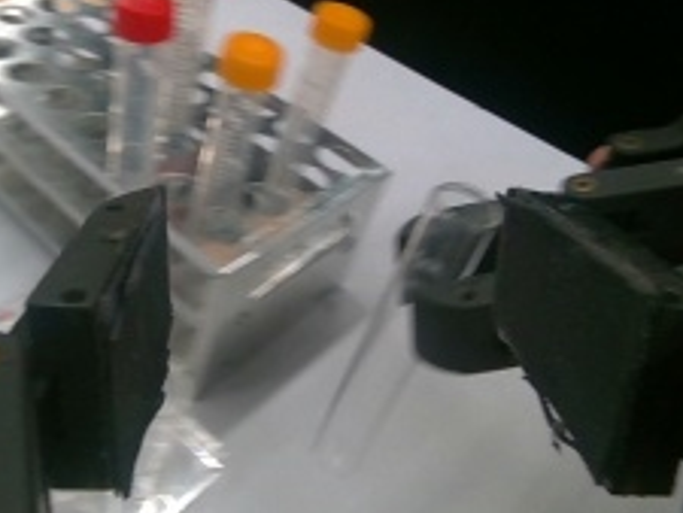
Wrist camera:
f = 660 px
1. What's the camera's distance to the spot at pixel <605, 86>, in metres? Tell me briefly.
Around 0.996 meters.
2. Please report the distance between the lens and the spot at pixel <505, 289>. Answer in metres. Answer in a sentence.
I'd say 0.109 meters.
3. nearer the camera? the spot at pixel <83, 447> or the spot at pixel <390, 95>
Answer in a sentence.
It looks like the spot at pixel <83, 447> is nearer.
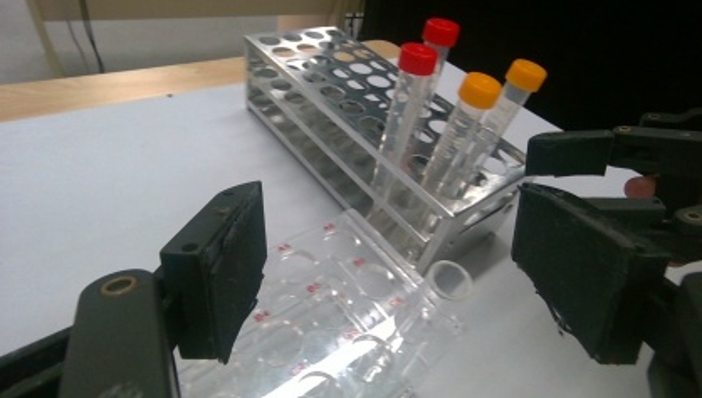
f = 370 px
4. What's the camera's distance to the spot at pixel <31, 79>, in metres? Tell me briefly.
Around 1.511 meters.
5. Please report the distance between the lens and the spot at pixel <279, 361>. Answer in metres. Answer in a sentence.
I'd say 0.129 meters.
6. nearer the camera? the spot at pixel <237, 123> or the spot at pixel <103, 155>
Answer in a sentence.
It looks like the spot at pixel <103, 155> is nearer.
